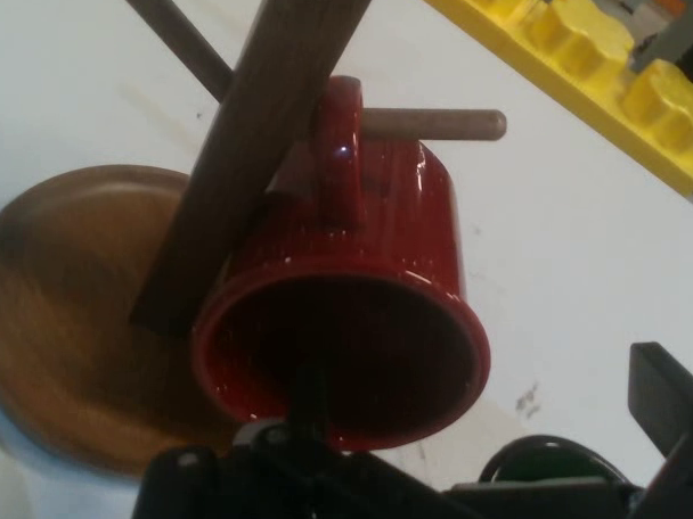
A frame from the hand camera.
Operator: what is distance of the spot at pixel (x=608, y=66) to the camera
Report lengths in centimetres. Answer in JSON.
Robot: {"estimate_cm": 83.0}
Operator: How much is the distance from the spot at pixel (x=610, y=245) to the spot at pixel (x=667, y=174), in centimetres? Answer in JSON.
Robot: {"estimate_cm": 39.8}
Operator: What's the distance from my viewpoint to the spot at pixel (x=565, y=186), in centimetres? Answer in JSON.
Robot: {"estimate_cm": 52.5}
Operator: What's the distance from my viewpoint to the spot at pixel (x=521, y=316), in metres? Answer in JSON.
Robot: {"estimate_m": 0.416}
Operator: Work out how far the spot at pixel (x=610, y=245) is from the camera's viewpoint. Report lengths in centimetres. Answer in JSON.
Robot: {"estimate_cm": 50.3}
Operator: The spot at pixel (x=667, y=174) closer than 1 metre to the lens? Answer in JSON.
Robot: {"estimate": true}
